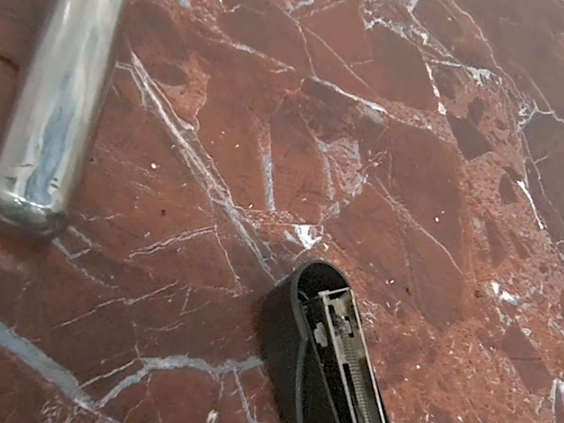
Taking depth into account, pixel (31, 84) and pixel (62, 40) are 16 mm apart.
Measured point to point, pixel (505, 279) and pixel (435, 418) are 86 mm apart.
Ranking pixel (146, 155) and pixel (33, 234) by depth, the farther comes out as pixel (146, 155).
